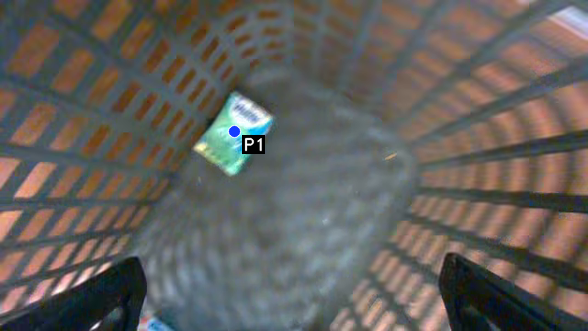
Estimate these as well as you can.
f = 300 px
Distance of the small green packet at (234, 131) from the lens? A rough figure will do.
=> I'd estimate 0.31 metres.
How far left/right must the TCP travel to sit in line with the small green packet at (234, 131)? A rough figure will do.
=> Approximately 0.06 metres to the left.
